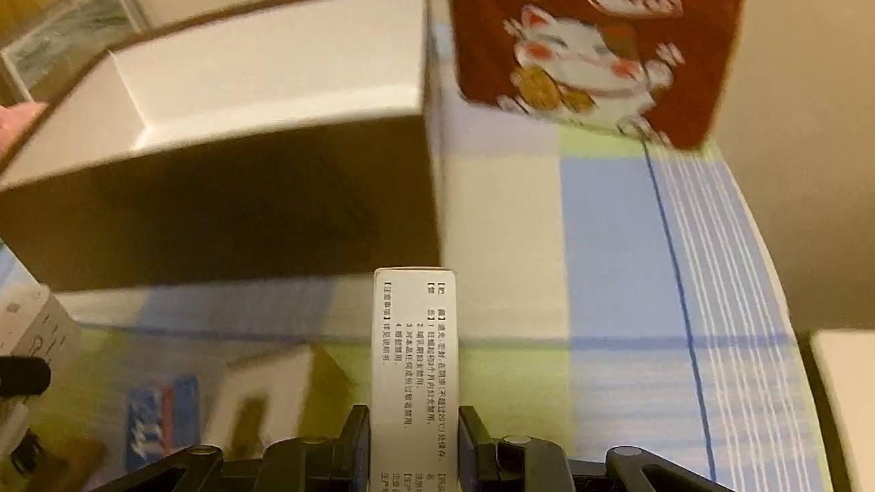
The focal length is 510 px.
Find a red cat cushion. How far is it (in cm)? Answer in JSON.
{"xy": [590, 7], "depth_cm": 31.4}
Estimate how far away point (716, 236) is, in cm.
30.9
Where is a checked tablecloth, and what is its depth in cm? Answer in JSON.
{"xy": [617, 249], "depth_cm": 31.3}
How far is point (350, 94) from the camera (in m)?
0.465
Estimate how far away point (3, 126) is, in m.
0.364
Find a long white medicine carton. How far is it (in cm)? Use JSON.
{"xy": [412, 371], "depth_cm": 13.2}
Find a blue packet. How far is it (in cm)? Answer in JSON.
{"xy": [162, 424], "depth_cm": 23.7}
